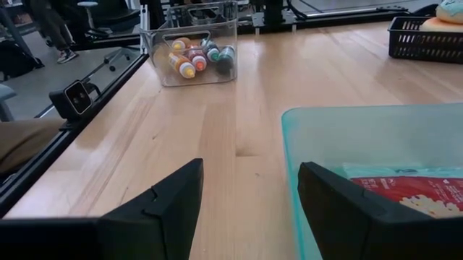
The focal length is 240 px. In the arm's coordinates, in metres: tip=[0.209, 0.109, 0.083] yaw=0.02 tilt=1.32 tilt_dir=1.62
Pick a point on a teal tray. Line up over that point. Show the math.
Teal tray: at (376, 137)
Going straight down, the gripper lands: below the picture
Error right in the picture ≈ 0.119 m
Error up in the picture ≈ 0.098 m
Picture right, in the arm's axes = (cos(yaw), sin(yaw)) = (cos(0.02), sin(0.02)) = (1.000, 0.020)
Picture up, in the arm's axes = (-sin(yaw), cos(yaw)) = (-0.020, 1.000)
Move = error right × picture right + error up × picture up = 0.119 × (1.000, 0.020) + 0.098 × (-0.020, 1.000) = (0.117, 0.100) m
Target = tip + move = (0.209, 0.109) + (0.117, 0.100) = (0.326, 0.209) m
Distance to move = √(0.117² + 0.100²) = 0.154 m
Lined up already (within 0.02 m)? 0.154 ≥ 0.02, so no
